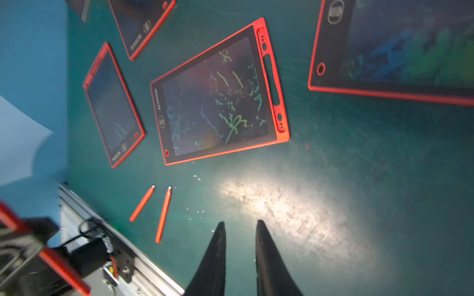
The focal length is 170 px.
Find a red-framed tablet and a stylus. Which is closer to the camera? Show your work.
Red-framed tablet: at (218, 114), depth ≈ 24.3 cm
Stylus: at (168, 192), depth ≈ 30.0 cm
Depths: 24.3 < 30.0
Closer to the camera: red-framed tablet
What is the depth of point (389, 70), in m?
0.15
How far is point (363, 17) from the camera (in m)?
0.16
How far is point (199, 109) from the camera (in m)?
0.26
